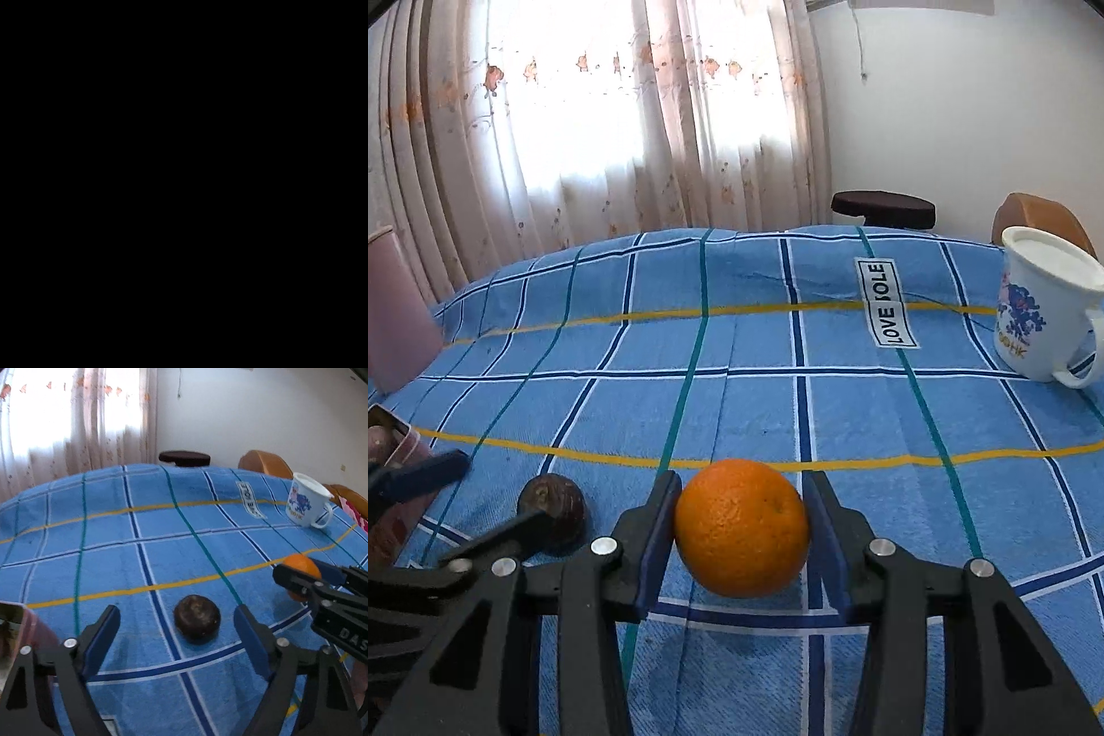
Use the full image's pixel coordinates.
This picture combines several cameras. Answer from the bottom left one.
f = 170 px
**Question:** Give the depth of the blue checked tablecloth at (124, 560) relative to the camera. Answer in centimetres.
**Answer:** about 19.0 centimetres

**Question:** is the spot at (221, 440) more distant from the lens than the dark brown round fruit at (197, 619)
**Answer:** yes

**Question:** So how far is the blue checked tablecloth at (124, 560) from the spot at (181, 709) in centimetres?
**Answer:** about 16.0 centimetres

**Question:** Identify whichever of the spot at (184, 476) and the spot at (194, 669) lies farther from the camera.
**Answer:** the spot at (184, 476)

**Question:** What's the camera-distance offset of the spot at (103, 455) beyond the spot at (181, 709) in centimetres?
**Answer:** about 114.0 centimetres

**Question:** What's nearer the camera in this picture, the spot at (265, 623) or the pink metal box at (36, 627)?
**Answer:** the pink metal box at (36, 627)

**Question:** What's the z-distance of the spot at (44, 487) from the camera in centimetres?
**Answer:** about 24.1 centimetres

